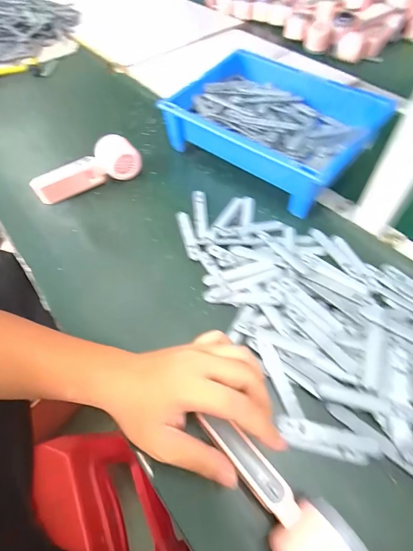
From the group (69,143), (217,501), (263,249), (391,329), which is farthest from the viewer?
(69,143)

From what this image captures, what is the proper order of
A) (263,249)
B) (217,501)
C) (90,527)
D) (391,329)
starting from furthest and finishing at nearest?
(90,527)
(263,249)
(391,329)
(217,501)

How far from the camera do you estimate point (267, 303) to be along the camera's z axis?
37.6cm

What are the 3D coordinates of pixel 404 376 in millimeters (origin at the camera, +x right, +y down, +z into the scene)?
(206, 105, 324)

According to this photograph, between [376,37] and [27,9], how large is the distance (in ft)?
3.181

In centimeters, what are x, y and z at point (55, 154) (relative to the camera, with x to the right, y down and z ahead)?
(-30.6, -24.6, 61.0)

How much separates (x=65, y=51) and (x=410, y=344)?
43.01 inches

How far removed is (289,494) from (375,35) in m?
0.944

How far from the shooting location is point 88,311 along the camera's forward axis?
0.391m

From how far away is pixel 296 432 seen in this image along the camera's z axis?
0.999 feet

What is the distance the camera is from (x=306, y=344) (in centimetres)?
34.5

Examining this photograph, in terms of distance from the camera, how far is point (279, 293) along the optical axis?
1.251 ft

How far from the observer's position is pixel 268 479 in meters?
0.250

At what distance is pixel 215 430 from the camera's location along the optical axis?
27.2cm

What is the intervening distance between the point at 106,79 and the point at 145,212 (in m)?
0.504

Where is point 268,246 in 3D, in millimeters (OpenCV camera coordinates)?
(86, -41, 426)

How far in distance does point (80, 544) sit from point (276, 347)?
38.8 centimetres

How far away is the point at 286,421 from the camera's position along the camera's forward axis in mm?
309

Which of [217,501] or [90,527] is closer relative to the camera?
[217,501]

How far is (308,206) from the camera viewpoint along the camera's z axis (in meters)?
0.458

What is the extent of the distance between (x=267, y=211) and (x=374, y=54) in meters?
0.621

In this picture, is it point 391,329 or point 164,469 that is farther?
point 391,329

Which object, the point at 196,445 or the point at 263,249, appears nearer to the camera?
the point at 196,445
